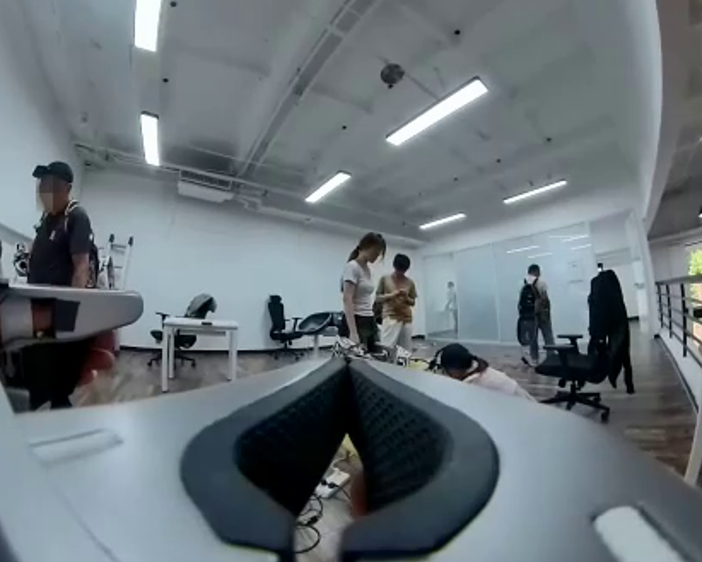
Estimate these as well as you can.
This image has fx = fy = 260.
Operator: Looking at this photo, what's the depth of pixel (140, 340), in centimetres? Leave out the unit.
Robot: 766.3
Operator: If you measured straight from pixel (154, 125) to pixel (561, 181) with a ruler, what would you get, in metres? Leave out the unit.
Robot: 11.074
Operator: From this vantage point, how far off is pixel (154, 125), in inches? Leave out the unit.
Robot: 168.2
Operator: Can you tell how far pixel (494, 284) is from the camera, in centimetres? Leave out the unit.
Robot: 994.5
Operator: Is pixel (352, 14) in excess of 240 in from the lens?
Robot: No
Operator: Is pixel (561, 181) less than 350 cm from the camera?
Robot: No
